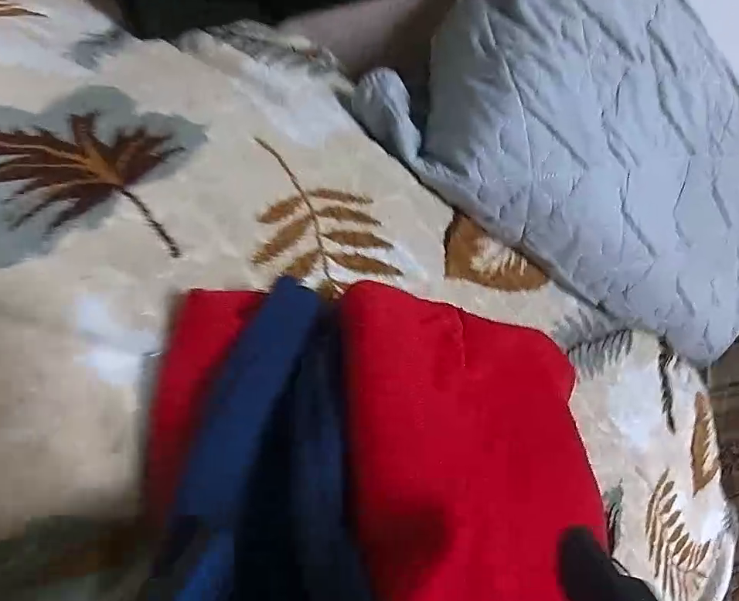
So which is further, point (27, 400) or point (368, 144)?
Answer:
point (368, 144)
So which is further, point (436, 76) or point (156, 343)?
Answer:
point (436, 76)
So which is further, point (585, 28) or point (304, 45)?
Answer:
point (304, 45)
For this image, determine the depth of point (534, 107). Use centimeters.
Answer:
30.5 cm
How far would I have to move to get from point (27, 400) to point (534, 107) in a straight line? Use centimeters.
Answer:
33.5 cm
